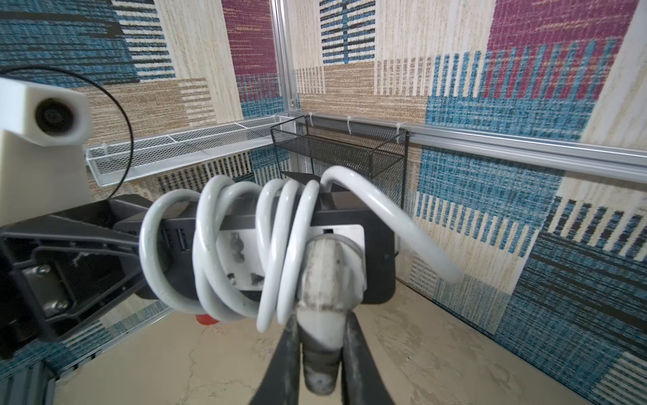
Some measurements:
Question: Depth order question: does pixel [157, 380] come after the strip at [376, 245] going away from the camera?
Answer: yes

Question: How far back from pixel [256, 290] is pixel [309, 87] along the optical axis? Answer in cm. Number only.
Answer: 52.3

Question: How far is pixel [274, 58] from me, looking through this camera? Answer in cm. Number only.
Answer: 65.8

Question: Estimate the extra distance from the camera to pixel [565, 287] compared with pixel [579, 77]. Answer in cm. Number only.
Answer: 8.7

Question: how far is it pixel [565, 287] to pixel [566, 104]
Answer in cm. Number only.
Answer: 27.4

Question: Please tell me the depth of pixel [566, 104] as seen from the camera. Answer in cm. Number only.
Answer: 30.6

